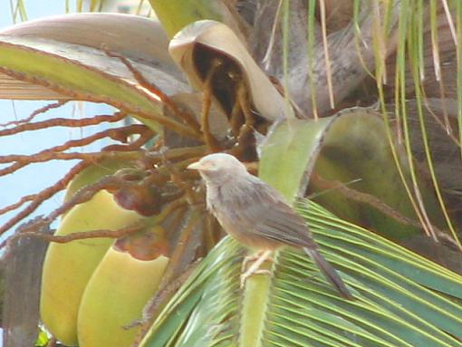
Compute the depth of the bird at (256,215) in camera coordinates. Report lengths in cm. approx. 162.5cm
